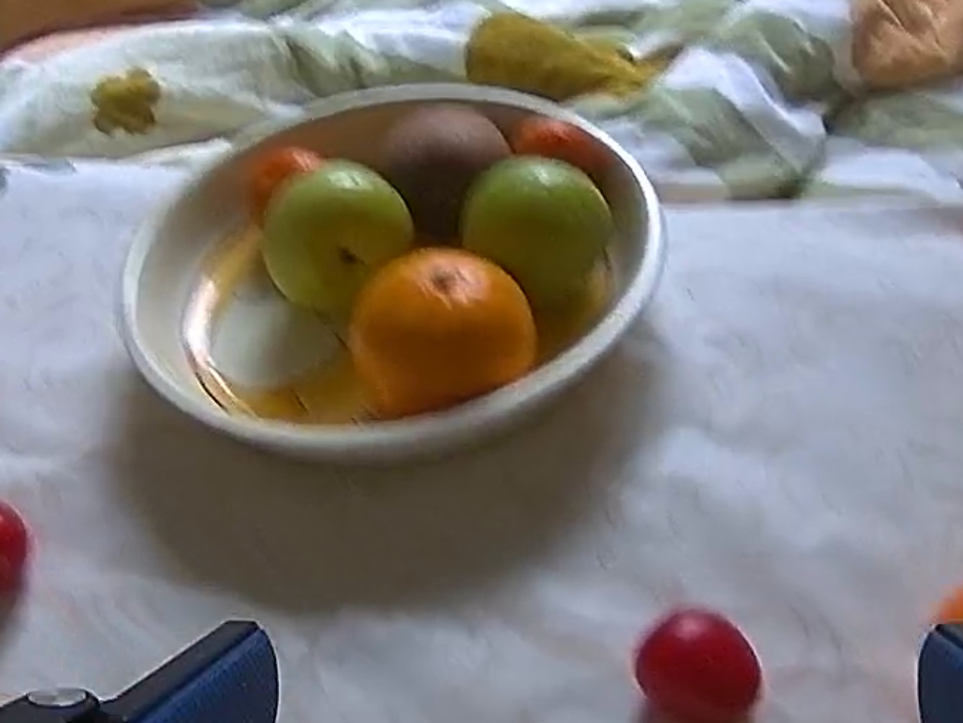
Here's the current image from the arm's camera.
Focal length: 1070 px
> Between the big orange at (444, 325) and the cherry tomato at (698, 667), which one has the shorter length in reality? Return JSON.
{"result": "cherry tomato"}
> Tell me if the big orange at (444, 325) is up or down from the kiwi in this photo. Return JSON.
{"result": "down"}
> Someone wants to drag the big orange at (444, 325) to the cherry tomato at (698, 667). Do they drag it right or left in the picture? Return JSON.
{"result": "right"}
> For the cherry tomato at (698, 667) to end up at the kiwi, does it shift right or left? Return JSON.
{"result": "left"}
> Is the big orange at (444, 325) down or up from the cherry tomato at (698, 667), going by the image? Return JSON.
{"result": "up"}
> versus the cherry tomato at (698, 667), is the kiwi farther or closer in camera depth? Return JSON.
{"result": "farther"}
